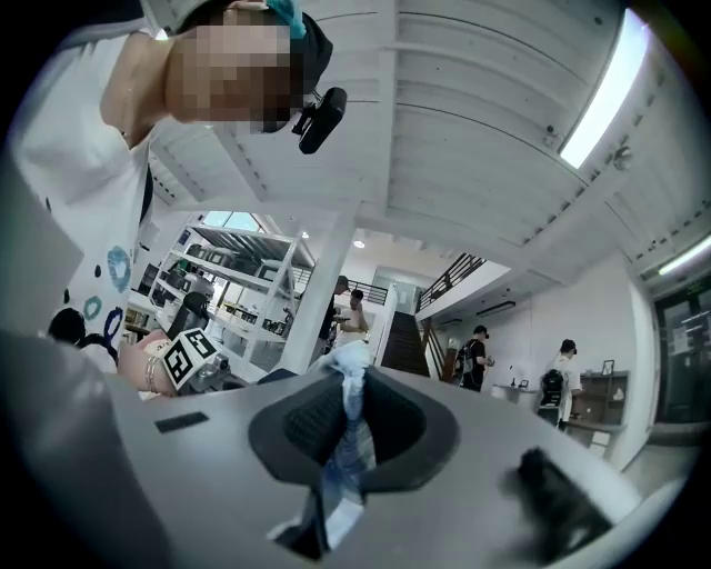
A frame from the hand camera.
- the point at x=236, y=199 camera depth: 244 centimetres
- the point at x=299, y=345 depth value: 151 centimetres
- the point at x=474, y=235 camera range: 187 centimetres
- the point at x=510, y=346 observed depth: 272 centimetres
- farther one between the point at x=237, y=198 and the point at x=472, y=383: the point at x=237, y=198
